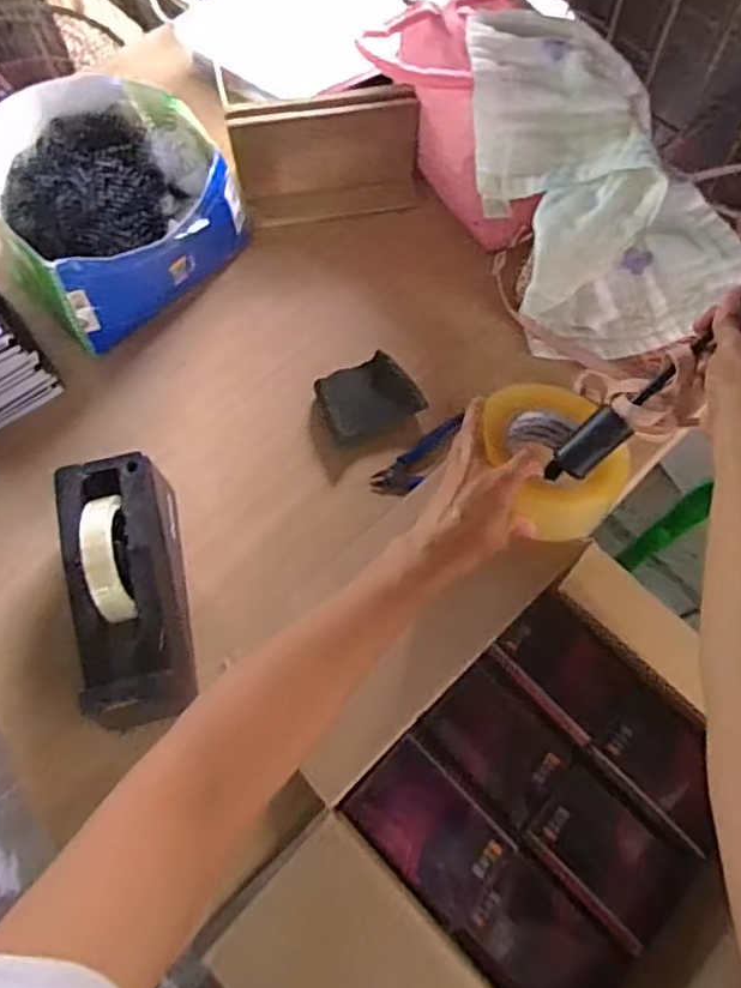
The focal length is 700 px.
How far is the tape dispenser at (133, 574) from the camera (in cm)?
55.5
